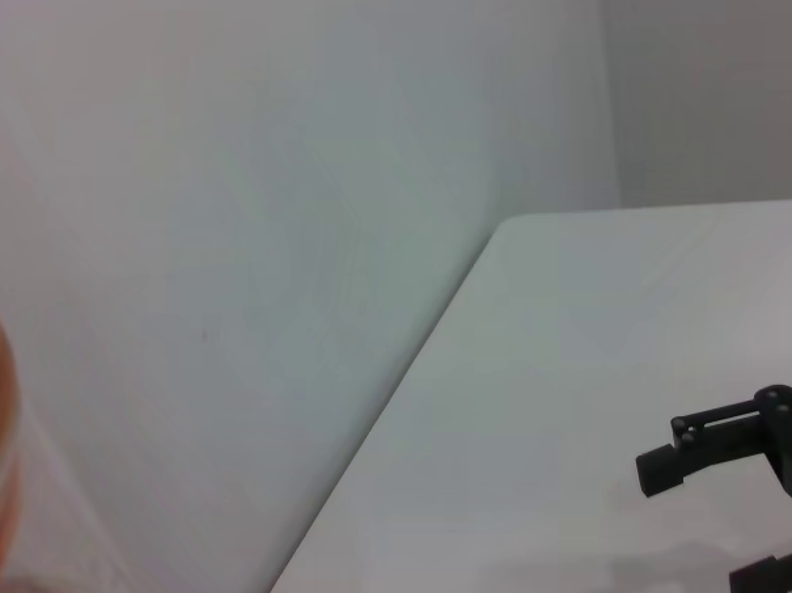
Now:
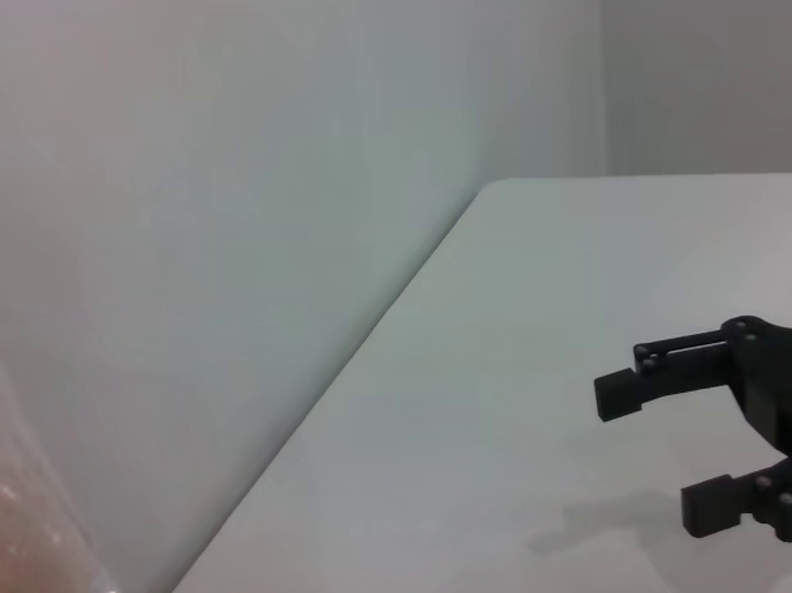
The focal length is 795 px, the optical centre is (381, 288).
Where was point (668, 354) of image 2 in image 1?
[705, 426]
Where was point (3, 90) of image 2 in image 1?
[53, 207]
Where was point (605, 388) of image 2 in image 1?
[647, 467]
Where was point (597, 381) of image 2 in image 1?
[639, 459]
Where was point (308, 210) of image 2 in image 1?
[335, 273]
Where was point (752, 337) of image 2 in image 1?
[784, 407]
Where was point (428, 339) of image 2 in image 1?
[458, 389]
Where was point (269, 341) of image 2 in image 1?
[305, 406]
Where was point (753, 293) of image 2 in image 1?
[775, 330]
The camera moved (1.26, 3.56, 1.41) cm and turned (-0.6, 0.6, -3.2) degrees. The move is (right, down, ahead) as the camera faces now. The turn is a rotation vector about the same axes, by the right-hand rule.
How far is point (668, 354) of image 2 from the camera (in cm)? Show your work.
Match in image 1: (705, 426)
Lens distortion: small
Without the rotation = (705, 426) rotated by (0.6, -0.6, 3.2) degrees = (687, 434)
Shift in y = 434 - 354 = 80 px
Pixels from centre = 434 - 288 = 146 px
Depth = (focal length * move down - pixels from centre * move ahead) / shift = (795 * 3.56 - 146 * 1.41) / 80 = (2830.2 - 205.86) / 80 = 2624.34 / 80 = 32.8 cm
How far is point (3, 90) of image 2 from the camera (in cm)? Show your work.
Match in image 1: (53, 207)
Lens distortion: small
Without the rotation = (53, 207) rotated by (0.6, -0.6, 3.2) degrees = (48, 180)
Shift in y = 180 - 90 = 90 px
Pixels from centre = 180 - 288 = -108 px
Depth = (focal length * move down - pixels from centre * move ahead) / shift = (795 * 3.56 - (-108) * 1.41) / 90 = (2830.2 - (-152.28)) / 90 = 2982.48 / 90 = 33.1 cm
